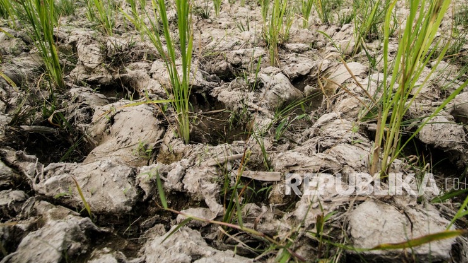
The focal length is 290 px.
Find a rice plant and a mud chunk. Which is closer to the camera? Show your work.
Rice plant: at (278, 16), depth: about 85.7 cm
Mud chunk: at (398, 229), depth: about 38.0 cm
Depths: 38.0 < 85.7
Closer to the camera: mud chunk
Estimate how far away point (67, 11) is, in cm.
109.1
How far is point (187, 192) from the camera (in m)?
0.469
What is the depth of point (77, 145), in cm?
57.1
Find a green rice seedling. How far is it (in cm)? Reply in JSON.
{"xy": [171, 47], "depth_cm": 51.1}
